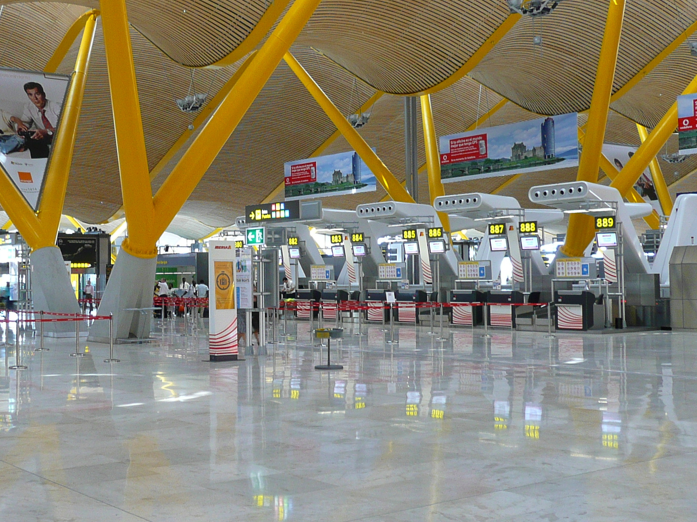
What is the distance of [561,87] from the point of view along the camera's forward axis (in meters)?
35.1

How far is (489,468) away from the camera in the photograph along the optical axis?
7303 mm

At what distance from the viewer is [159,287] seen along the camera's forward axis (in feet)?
124

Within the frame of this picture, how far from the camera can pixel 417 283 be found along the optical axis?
34101 mm

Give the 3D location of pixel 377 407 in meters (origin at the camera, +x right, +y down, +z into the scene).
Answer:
(0.31, 1.66, 10.62)

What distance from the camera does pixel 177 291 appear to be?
39.0 m

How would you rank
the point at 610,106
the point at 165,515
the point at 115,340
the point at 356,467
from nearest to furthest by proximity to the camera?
1. the point at 165,515
2. the point at 356,467
3. the point at 115,340
4. the point at 610,106

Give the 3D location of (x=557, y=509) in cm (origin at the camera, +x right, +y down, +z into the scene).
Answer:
(131, 157, 607)

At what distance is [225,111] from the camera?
756 inches

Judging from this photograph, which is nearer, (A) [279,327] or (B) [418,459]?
(B) [418,459]

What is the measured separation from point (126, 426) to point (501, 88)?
30.0m

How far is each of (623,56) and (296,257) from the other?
47.2 feet

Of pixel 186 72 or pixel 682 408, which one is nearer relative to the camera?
pixel 682 408

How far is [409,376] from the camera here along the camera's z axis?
46.4 ft

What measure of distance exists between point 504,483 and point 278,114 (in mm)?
40975

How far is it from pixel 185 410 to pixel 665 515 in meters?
5.79

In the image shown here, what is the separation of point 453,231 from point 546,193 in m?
15.6

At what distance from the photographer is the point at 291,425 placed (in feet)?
30.7

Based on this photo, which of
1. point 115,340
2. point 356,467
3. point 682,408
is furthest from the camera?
point 115,340

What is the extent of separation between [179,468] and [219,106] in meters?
13.0

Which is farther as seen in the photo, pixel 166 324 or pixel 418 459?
pixel 166 324

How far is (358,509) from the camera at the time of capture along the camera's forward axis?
601 cm

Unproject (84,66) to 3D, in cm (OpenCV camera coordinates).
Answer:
(-728, -538, 2472)
